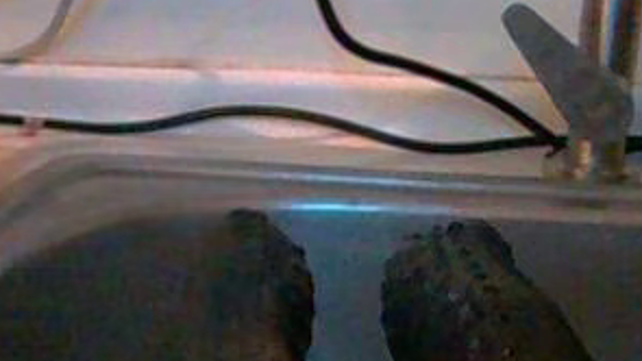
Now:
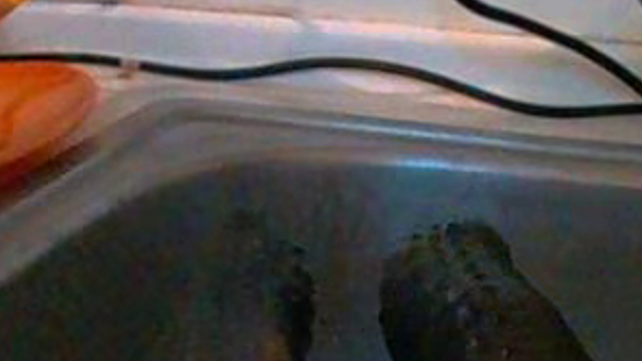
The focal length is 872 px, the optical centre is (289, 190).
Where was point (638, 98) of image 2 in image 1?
[526, 132]
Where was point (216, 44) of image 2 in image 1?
[119, 99]
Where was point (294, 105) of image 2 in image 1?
[200, 154]
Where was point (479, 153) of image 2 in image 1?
[376, 193]
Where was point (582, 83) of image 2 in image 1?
[471, 120]
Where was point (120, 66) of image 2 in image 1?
[24, 124]
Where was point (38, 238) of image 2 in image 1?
out of view
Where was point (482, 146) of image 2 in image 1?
[378, 186]
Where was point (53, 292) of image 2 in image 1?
out of view
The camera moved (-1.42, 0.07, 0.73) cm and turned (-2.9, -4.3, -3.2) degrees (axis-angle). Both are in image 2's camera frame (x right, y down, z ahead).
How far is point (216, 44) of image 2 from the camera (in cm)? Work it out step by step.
In image 1: (119, 99)
Lens distortion: small
With the camera's turn undone = (119, 99) rotated by (2.9, 4.3, 3.2) degrees = (192, 48)
Shift in x = 192 - 216 = -24 px
Pixels from centre = 192 - 289 = -97 px
Depth = (focal length * move right - pixels from centre * move ahead) / shift = (872 * (-1.42) - (-97) * 0.73) / (-24) = (-1238.24 - (-70.81)) / (-24) = -1167.43 / (-24) = 48.6 cm
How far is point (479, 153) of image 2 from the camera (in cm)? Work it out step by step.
In image 1: (376, 193)
Lens distortion: small
With the camera's turn undone = (376, 193) rotated by (2.9, 4.3, 3.2) degrees = (444, 155)
Shift in x = 444 - 479 = -35 px
Pixels from centre = 444 - 289 = 155 px
Depth = (focal length * move right - pixels from centre * move ahead) / shift = (872 * (-1.42) - 155 * 0.73) / (-35) = (-1238.24 - 113.15) / (-35) = -1351.39 / (-35) = 38.6 cm
